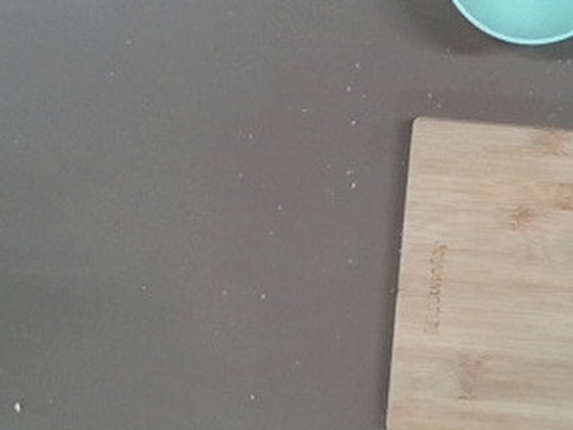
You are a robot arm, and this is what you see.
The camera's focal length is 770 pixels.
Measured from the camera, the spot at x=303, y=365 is 587 mm away.
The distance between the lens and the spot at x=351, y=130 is 540 mm.
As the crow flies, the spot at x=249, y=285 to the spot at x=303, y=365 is 73 mm.
